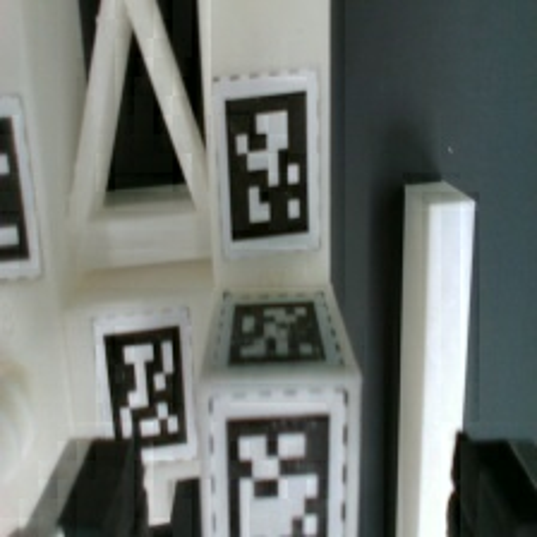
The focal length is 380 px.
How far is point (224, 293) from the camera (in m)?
0.103
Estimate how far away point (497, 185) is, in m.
0.200
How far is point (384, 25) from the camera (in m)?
0.185
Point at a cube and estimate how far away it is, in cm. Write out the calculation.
Pixel: (281, 387)
Edges: (200, 412), (358, 412)
Size in pixels = 358 - 200 = 158 px
Actual size ~ 3.2 cm
Distance = focal length * actual size / size in pixels = 380 * 3.2 / 158 = 7.7 cm
